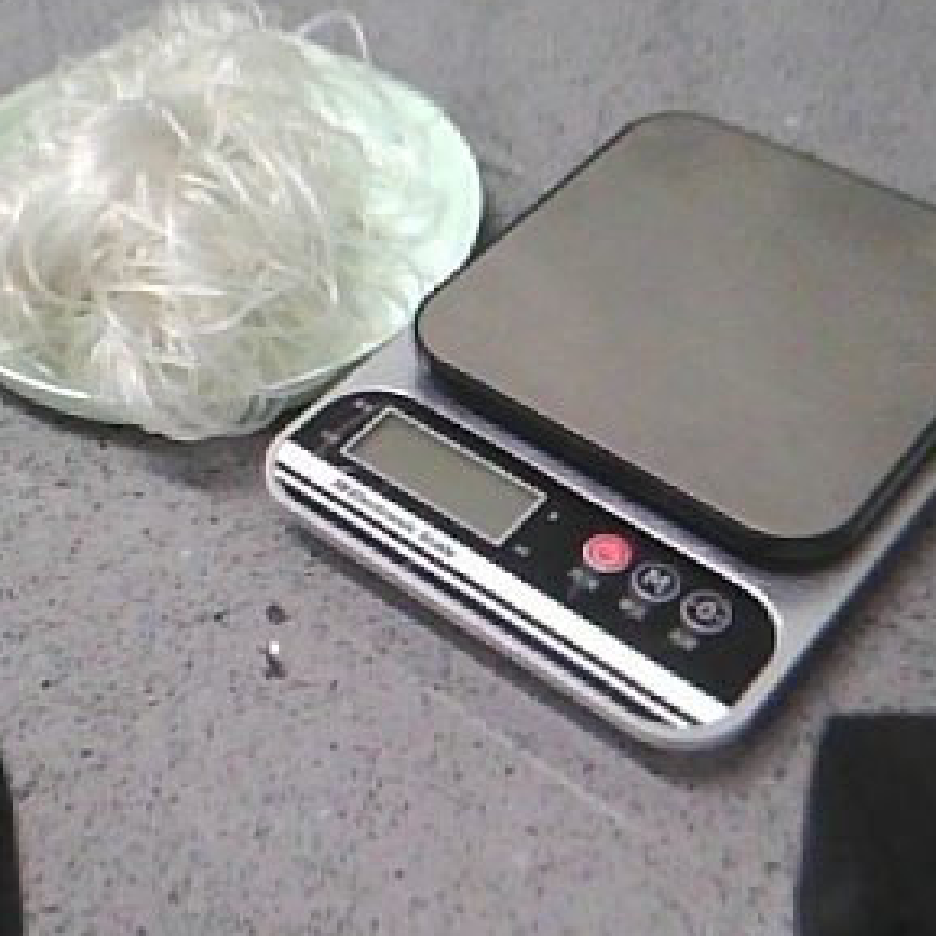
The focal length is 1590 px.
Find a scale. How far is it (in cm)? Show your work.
Location: (646, 445)
Opposite edges: (489, 246), (880, 562)
Size in the image = √((880 - 489)² + (562 - 246)²) = 503 px
Actual size ≈ 14.1 cm
Distance from the camera = focal length × actual size / size in the image = 1590 × 14.1 / 503 = 44.6 cm
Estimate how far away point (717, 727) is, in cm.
36.4
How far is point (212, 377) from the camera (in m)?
0.425
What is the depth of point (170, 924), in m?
0.358
